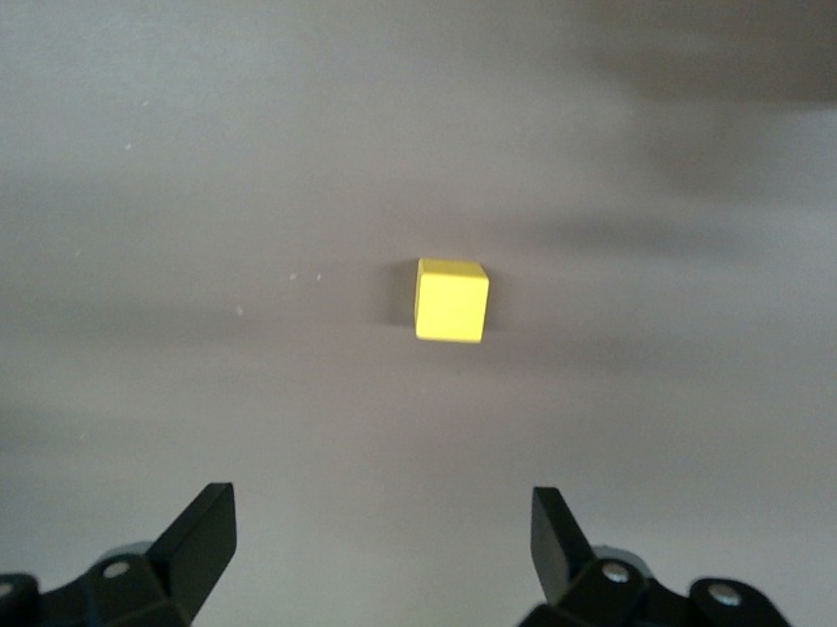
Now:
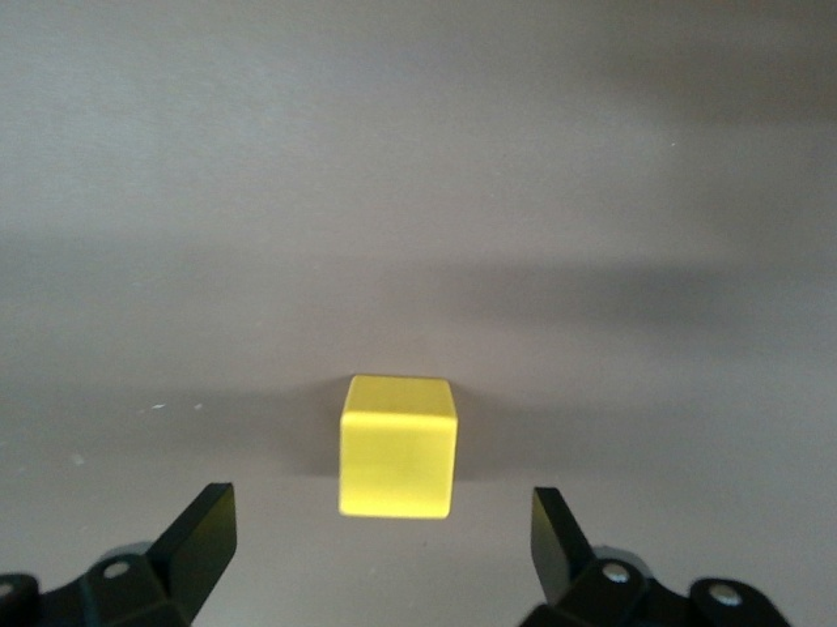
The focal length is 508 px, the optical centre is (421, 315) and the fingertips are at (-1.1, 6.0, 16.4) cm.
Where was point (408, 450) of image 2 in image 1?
[459, 298]
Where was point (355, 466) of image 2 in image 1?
[425, 307]
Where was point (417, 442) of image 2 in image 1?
[464, 293]
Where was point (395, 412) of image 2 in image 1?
[452, 274]
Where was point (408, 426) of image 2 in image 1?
[460, 282]
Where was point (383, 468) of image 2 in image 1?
[443, 309]
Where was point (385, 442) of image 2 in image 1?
[445, 292]
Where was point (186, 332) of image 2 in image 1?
[313, 226]
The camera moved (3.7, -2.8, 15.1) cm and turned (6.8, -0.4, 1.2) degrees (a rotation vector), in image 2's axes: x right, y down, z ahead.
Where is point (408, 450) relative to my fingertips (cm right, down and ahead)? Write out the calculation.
In image 1: (459, 298)
Lens distortion: small
Without the rotation = (459, 298) rotated by (-6.8, 0.4, -1.2) degrees = (463, 358)
Disparity in y = 358 − 450 = -92 px
Pixels from centre = 358 − 315 = 43 px
Depth = (focal length × move down − pixels from centre × move ahead) ÷ disparity = (508 × (-2.8) − 43 × 15.1) ÷ (-92) = (-1422.4 − 649.3) ÷ (-92) = -2071.7 ÷ (-92) = 22.5 cm
Right of the camera = (x − centre x) × depth ÷ focal length = (408 − 421) × 22.5 ÷ 508 = -0.6 cm
Down from the camera = (y − centre y) × depth ÷ focal length = (450 − 315) × 22.5 ÷ 508 = 6.0 cm
Offset = (right, down, depth) − fingertips = (-0.6, 6.0, 22.5) − (-1.1, 6.0, 16.4) = (0.5, 0.0, 6.1) cm
If I closed now, would that point be between the fingertips? no
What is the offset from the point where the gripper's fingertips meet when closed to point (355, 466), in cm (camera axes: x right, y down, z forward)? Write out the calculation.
In image 1: (425, 307)
Lens distortion: small
Without the rotation = (425, 307) rotated by (-6.8, 0.4, -1.2) degrees = (429, 367)
Disparity in y = 367 − 466 = -99 px
Pixels from centre = 367 − 315 = 52 px
Depth = (focal length × move down − pixels from centre × move ahead) ÷ disparity = (508 × (-2.8) − 52 × 15.1) ÷ (-99) = (-1422.4 − 785.2) ÷ (-99) = -2207.6 ÷ (-99) = 22.3 cm
Right of the camera = (x − centre x) × depth ÷ focal length = (355 − 421) × 22.3 ÷ 508 = -2.9 cm
Down from the camera = (y − centre y) × depth ÷ focal length = (466 − 315) × 22.3 ÷ 508 = 6.6 cm
Offset = (right, down, depth) − fingertips = (-2.9, 6.6, 22.3) − (-1.1, 6.0, 16.4) = (-1.8, 0.6, 5.9) cm
If I closed now, would that point be between the fingertips? no
